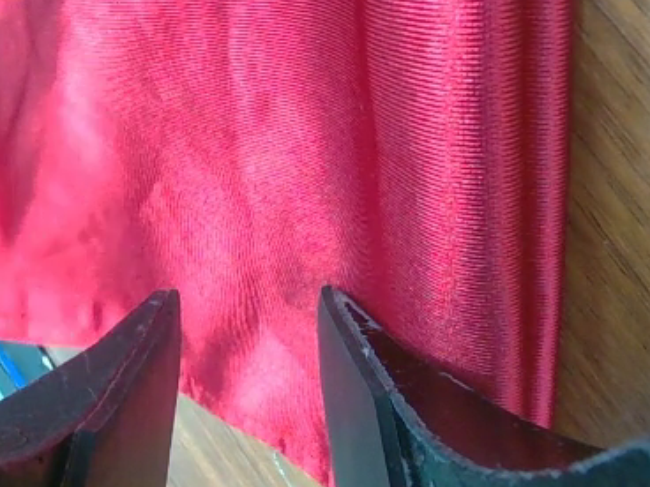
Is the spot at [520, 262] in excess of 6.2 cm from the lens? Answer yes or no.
yes
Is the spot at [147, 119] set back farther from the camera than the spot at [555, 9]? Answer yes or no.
yes
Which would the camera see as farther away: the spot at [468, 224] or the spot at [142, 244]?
spot at [142, 244]
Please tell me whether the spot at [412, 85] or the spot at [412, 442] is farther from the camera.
spot at [412, 85]
